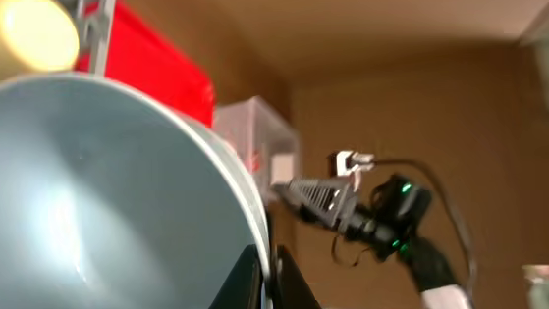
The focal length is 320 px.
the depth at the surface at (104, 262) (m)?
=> 0.145m
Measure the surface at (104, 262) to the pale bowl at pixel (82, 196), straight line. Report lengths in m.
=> 0.032m
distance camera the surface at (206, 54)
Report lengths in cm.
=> 65.0cm
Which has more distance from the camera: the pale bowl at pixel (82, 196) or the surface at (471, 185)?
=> the surface at (471, 185)
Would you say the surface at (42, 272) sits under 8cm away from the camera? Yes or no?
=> no
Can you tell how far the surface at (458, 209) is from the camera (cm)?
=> 93.7cm
